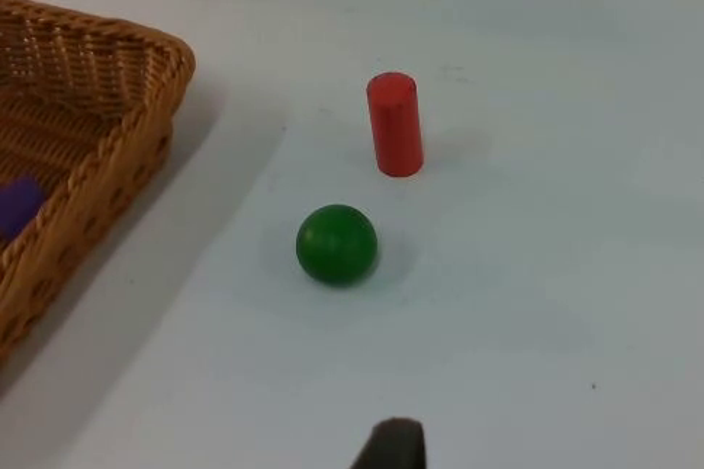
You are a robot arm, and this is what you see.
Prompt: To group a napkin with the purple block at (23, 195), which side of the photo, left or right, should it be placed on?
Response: left

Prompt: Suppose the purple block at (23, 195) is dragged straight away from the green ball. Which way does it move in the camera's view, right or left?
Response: left

